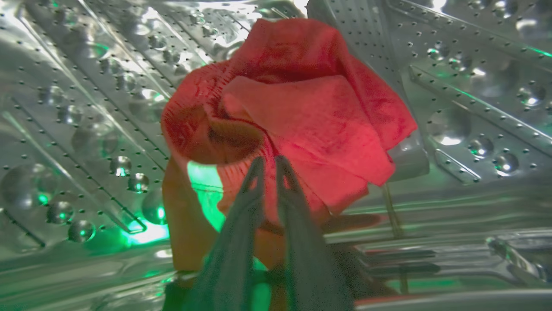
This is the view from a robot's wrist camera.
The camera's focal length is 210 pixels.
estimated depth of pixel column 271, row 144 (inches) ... 4.7
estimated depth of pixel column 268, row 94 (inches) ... 4.9
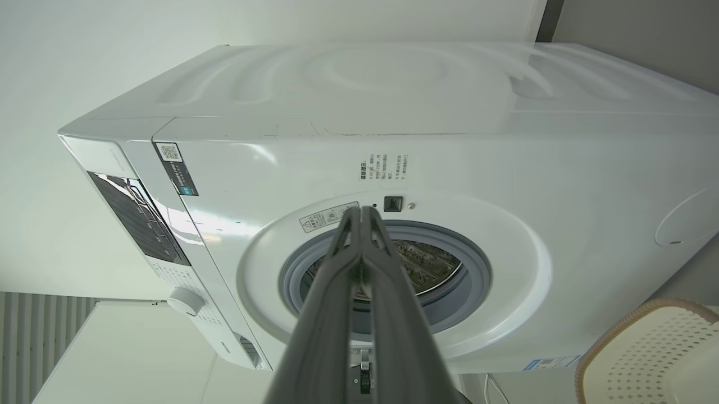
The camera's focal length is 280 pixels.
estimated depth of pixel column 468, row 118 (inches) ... 11.3
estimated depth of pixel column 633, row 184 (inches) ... 11.6
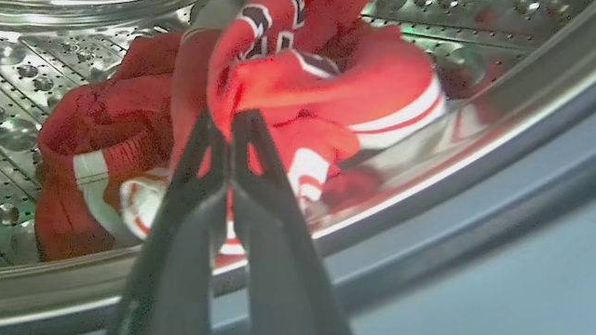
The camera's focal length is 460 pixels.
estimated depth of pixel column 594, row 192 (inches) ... 6.7
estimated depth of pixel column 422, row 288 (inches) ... 6.8
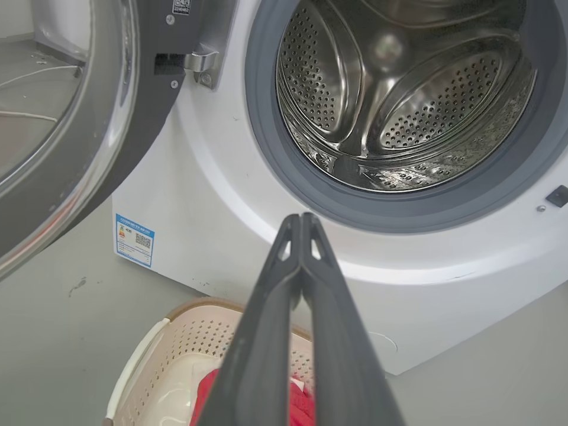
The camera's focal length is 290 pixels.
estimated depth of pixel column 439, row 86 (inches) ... 23.9
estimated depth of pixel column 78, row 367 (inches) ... 18.1
